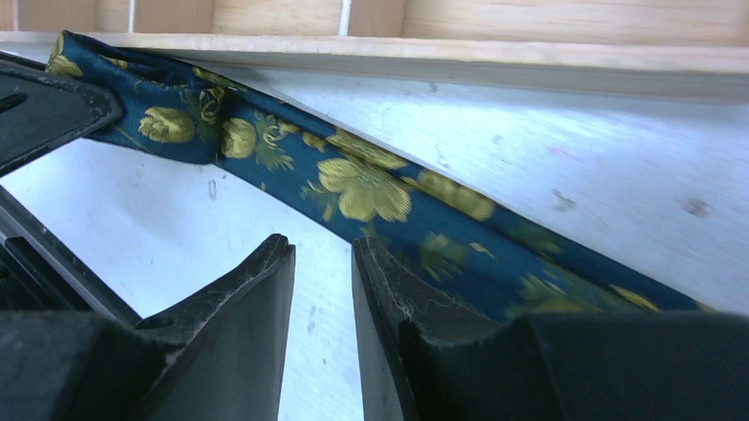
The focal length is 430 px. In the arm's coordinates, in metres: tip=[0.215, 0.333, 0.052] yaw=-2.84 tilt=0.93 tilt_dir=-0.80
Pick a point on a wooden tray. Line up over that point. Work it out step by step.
Wooden tray: pixel (625, 25)
Spot straight below the gripper: (377, 224)
Error right in the image: about 0.089 m
Error up in the image: about 0.073 m
Image right, in the arm's axes = (cos(yaw), sin(yaw)) = (cos(-2.84), sin(-2.84)) = (-0.955, -0.297)
Image up, in the arm's axes = (-sin(yaw), cos(yaw)) = (0.297, -0.955)
Move = error right * image right + error up * image up = 0.089 * (-0.955, -0.297) + 0.073 * (0.297, -0.955) = (-0.063, -0.096) m
Target = tip + move = (0.215, 0.333) + (-0.063, -0.096) = (0.152, 0.237) m
Length of the move = sqrt((-0.063)^2 + (-0.096)^2) = 0.115 m
Lined up already (within 0.02 m)? 0.115 >= 0.02, so no
